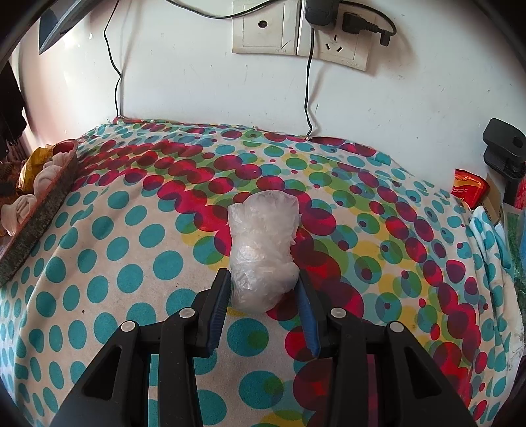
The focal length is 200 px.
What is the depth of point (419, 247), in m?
0.15
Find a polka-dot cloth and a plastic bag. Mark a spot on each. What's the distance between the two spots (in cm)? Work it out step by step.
Polka-dot cloth: at (137, 237), depth ≈ 14.9 cm
Plastic bag: at (263, 223), depth ≈ 11.3 cm
Gap in the image plane ≈ 10.7 cm
Depth gap = 14.9 - 11.3 = 3.6 cm
Distance = sqrt(gap in the image plane^2 + depth gap^2) = sqrt(10.7^2 + 3.6^2) = 11.3 cm
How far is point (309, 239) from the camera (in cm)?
15.5
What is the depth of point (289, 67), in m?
0.20
